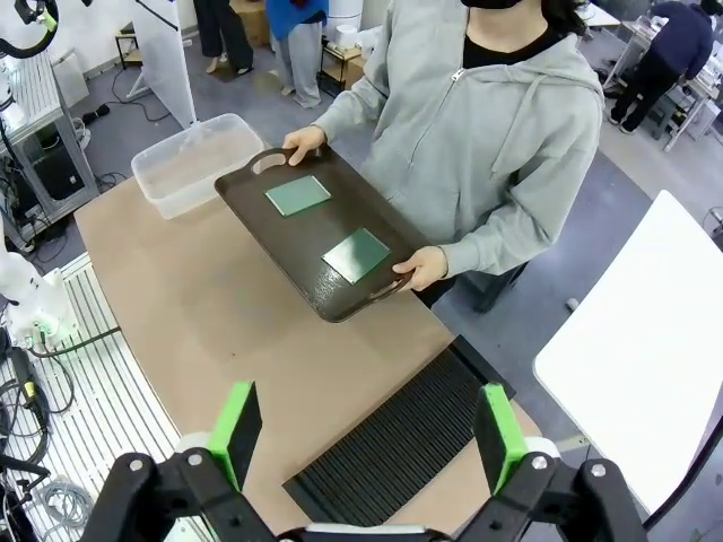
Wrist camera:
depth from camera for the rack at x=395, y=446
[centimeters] 73.7
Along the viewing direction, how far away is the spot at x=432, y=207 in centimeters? 80.2
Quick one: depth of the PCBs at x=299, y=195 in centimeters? 80.2
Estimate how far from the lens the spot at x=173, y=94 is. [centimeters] 199.7
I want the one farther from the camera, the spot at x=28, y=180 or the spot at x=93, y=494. spot at x=28, y=180
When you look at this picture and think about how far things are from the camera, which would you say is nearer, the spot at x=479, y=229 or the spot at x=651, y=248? spot at x=479, y=229
